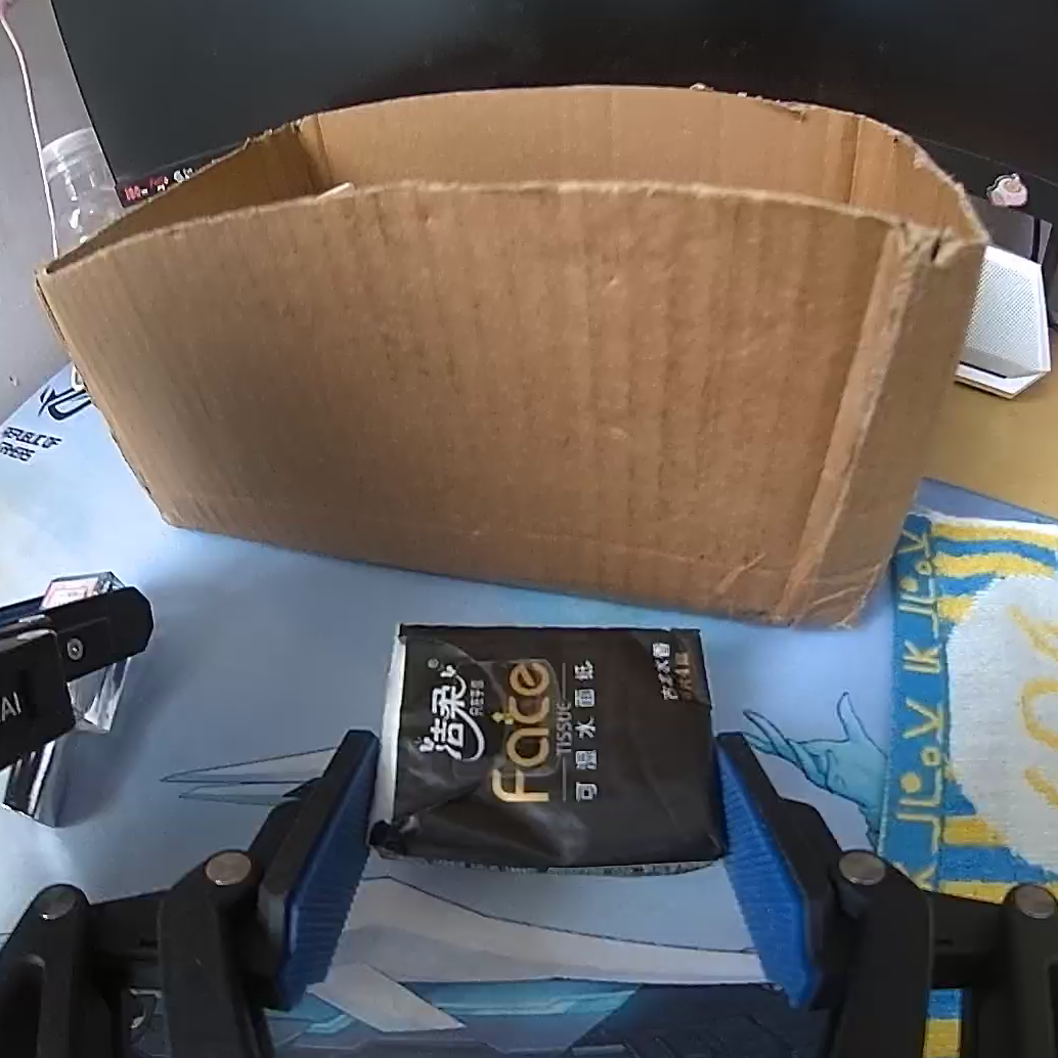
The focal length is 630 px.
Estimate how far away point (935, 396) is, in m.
0.090
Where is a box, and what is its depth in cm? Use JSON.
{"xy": [628, 343], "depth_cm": 9.5}
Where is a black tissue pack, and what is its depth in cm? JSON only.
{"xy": [532, 749], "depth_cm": 11.0}
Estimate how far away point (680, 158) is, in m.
0.187
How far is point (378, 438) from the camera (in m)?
0.129
